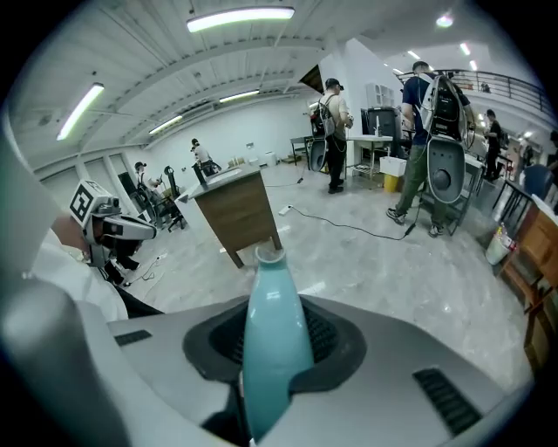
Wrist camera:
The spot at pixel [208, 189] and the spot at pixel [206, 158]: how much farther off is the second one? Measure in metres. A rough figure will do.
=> 2.3m
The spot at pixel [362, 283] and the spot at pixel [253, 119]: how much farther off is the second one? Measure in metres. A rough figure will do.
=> 2.8m
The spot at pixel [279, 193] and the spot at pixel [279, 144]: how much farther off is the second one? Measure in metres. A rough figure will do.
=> 2.0m
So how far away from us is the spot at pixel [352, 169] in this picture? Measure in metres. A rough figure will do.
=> 2.2m
